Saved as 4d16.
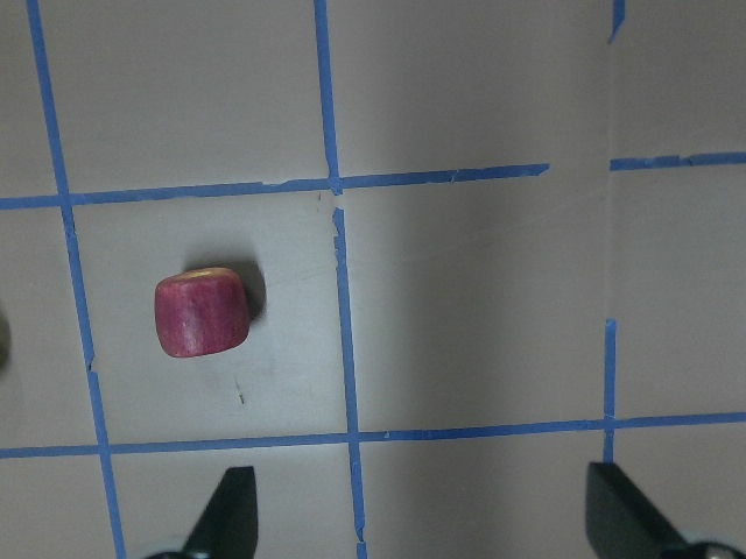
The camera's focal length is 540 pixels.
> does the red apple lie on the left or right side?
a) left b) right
a) left
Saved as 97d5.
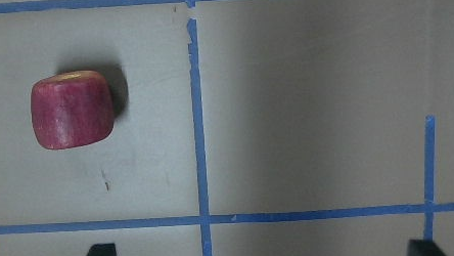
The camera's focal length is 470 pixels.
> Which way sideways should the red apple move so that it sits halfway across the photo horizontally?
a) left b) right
b) right
